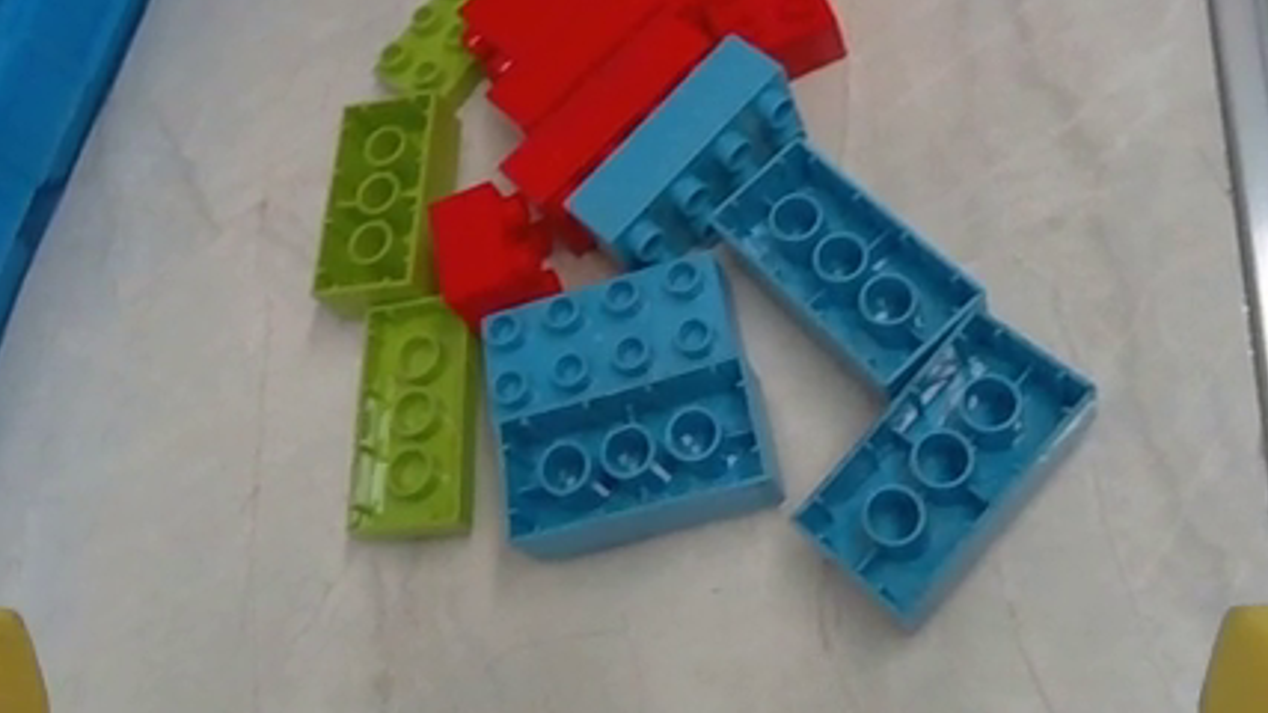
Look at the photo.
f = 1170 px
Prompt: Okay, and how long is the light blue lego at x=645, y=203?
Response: Approximately 2.5 inches.

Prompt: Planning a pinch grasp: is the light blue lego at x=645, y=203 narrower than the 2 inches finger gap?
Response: Yep.

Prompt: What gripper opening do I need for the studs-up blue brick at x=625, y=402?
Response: roughly 2.5 inches

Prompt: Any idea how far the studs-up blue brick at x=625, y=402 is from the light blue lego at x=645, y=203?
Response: About 1.9 inches, straight-line.

